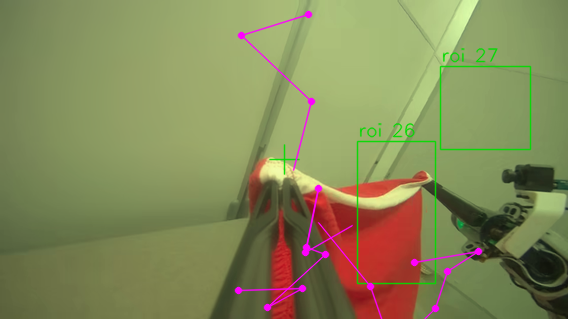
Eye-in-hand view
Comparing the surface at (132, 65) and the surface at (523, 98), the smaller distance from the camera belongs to the surface at (132, 65).
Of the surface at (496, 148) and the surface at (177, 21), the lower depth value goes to the surface at (177, 21).
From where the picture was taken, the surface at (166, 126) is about fifty-eight centimetres away.
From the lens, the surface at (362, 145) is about one hundred twenty-eight centimetres away.
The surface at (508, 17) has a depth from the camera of eighty-nine centimetres.
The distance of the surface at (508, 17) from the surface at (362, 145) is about eighty-six centimetres.
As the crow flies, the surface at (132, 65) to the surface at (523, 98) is one hundred forty centimetres.
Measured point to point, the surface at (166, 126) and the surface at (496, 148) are one hundred twenty-nine centimetres apart.
